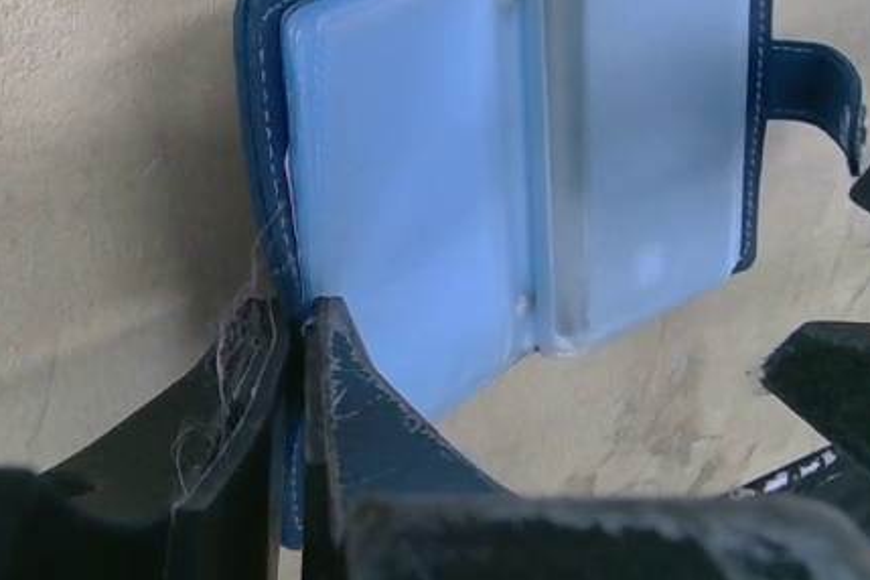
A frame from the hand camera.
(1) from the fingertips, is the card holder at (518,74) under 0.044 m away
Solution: no
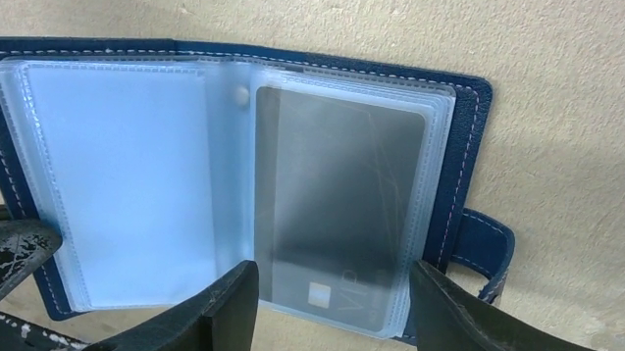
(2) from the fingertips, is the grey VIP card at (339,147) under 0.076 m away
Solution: yes
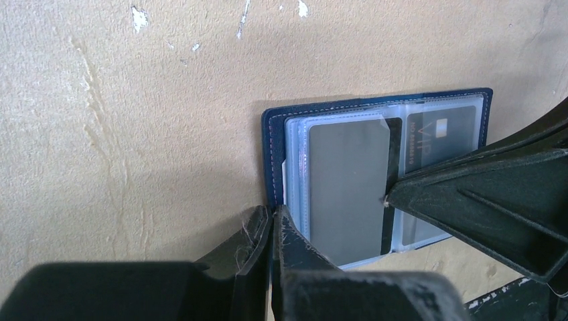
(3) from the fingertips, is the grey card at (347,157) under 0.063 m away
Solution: yes
